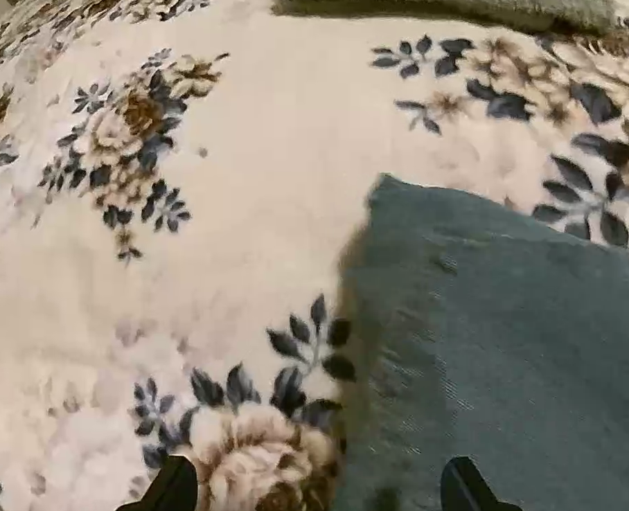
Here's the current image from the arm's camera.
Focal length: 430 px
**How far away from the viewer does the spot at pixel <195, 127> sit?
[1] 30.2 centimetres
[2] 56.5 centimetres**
1

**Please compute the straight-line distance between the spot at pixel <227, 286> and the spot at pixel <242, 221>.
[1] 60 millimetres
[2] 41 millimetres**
2

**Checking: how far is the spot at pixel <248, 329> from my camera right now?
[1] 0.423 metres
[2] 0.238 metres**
2

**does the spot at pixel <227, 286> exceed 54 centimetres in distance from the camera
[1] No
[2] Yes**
1

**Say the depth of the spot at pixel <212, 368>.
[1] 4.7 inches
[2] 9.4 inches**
2

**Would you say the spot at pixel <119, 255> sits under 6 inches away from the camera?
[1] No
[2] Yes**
1

